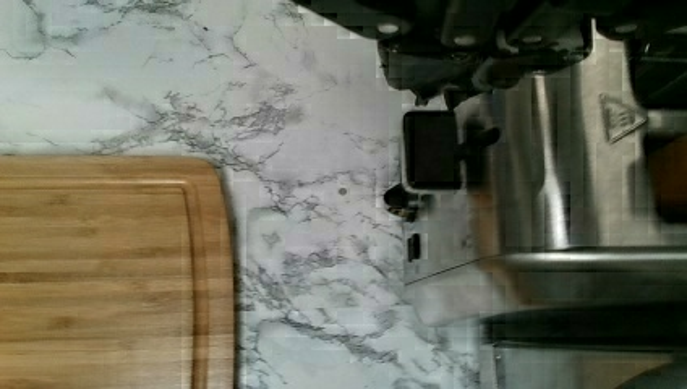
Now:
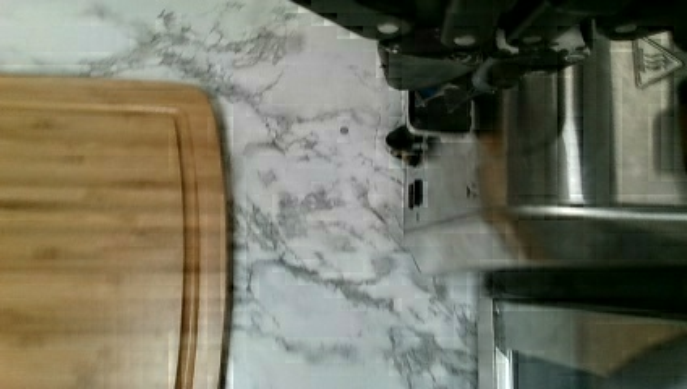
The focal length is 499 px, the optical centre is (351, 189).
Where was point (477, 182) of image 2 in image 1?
[471, 234]
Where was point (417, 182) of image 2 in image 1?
[415, 236]
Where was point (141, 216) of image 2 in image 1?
[152, 282]
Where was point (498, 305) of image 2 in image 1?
[498, 351]
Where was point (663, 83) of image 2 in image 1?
[631, 137]
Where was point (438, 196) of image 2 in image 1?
[435, 249]
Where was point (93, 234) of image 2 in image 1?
[105, 302]
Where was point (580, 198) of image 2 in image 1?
[567, 245]
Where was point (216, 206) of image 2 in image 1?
[223, 269]
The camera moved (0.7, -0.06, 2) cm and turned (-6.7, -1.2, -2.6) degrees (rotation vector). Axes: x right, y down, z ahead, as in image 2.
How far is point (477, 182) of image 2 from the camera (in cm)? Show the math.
Same point in image 1: (471, 234)
Lens distortion: small
With the camera's turn undone = (471, 234) rotated by (6.7, 1.2, 2.6) degrees = (481, 181)
Parallax in x = 481 − 477 = 4 px, too small to triangulate
Estimated depth ≈ 21.4 cm
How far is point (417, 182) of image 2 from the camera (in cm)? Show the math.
Same point in image 1: (415, 236)
Lens distortion: small
With the camera's turn undone = (415, 236) rotated by (6.7, 1.2, 2.6) degrees = (424, 181)
Parallax in x = 424 − 417 = 7 px, too small to triangulate
Estimated depth ≈ 29.9 cm
